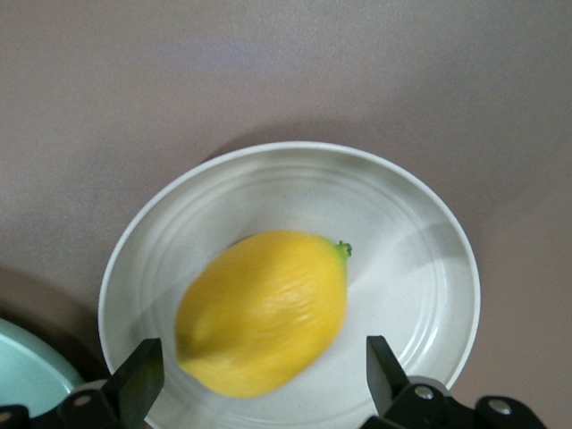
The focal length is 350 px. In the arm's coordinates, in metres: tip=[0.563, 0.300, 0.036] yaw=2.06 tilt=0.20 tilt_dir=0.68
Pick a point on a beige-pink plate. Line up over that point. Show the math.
Beige-pink plate: at (402, 232)
Where the gripper would land: (265, 341)
Gap right in the picture ≈ 0.074 m
Gap up in the picture ≈ 0.041 m
Picture right, in the arm's axes = (cos(yaw), sin(yaw)) = (cos(2.06), sin(2.06)) = (-0.470, 0.883)
Picture up, in the arm's axes = (-sin(yaw), cos(yaw)) = (-0.883, -0.470)
Move = gap right * picture right + gap up * picture up = 0.074 * (-0.470, 0.883) + 0.041 * (-0.883, -0.470) = (-0.071, 0.046) m
New position = tip + move = (0.563, 0.300) + (-0.071, 0.046) = (0.492, 0.346) m
Distance to move = sqrt((-0.071)^2 + 0.046^2) = 0.085 m
Lined up before moving (within 0.02 m)? 0.085 >= 0.02, so no
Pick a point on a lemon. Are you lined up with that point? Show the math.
Lemon: at (264, 313)
Where the gripper would land: (265, 341)
Gap right in the picture ≈ 0.000 m
Gap up in the picture ≈ 0.024 m
Picture right, in the arm's axes = (cos(yaw), sin(yaw)) = (cos(2.06), sin(2.06)) = (-0.470, 0.883)
Picture up, in the arm's axes = (-sin(yaw), cos(yaw)) = (-0.883, -0.470)
Move = gap right * picture right + gap up * picture up = 0.000 * (-0.470, 0.883) + 0.024 * (-0.883, -0.470) = (-0.021, -0.011) m
New position = tip + move = (0.563, 0.300) + (-0.021, -0.011) = (0.542, 0.289) m
Distance to move = sqrt((-0.021)^2 + (-0.011)^2) = 0.024 m
Lined up (within 0.02 m)? 0.024 >= 0.02, so no
